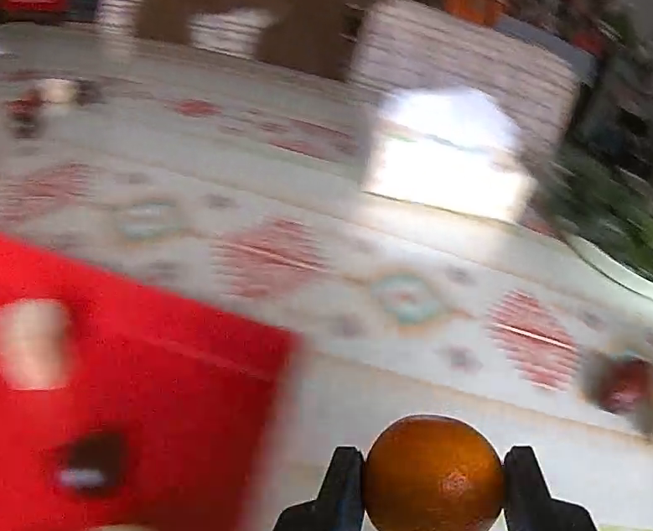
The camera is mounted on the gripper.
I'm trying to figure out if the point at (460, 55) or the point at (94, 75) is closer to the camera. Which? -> The point at (94, 75)
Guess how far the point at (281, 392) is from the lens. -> 9.2 inches
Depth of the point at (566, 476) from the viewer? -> 9.0 inches
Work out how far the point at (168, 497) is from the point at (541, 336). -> 10.0 inches
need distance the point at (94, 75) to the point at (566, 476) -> 23.5 inches
